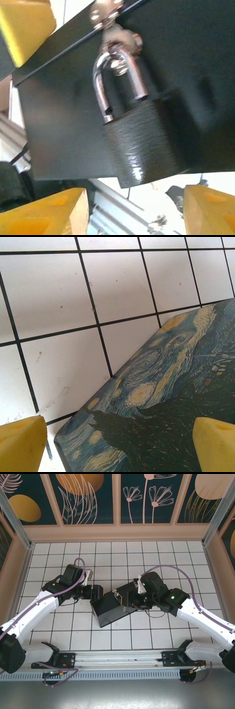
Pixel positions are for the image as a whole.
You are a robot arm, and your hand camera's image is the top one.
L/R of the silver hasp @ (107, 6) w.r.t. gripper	Left
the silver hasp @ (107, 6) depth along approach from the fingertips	54mm
